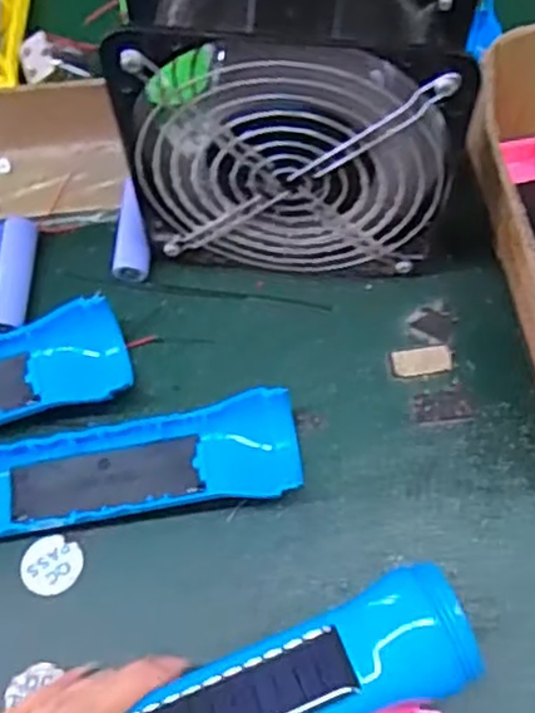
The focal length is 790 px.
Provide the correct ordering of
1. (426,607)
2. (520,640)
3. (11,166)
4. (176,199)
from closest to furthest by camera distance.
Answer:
(426,607), (520,640), (176,199), (11,166)

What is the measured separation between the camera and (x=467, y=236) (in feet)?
1.41

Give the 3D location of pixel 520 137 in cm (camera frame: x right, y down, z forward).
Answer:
(14.1, -12.1, 44.3)

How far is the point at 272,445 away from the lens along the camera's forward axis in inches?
15.13

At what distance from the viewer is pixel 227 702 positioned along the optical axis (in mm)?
294

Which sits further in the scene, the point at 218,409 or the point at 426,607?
the point at 218,409

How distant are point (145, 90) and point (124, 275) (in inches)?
4.58

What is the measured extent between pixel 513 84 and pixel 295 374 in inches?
7.49

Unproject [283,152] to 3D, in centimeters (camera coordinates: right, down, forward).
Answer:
(0.7, -8.9, 35.3)

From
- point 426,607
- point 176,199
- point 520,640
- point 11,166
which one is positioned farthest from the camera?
point 11,166

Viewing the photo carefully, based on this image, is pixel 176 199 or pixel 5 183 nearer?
pixel 176 199

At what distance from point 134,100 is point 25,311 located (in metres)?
0.14

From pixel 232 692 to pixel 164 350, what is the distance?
0.18 m

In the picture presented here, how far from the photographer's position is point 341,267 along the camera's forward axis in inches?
16.65

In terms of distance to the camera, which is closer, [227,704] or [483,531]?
[227,704]

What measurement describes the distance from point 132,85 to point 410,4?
0.12 m

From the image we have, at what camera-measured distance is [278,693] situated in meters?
0.29

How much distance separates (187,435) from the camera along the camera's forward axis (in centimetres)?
38.2

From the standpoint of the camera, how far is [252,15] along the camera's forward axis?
0.31 metres

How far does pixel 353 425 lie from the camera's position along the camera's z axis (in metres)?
0.40

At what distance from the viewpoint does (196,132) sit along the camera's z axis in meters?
0.35

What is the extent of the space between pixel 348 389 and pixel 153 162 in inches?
5.65

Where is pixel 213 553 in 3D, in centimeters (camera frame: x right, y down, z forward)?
(-2.5, 9.2, 36.7)
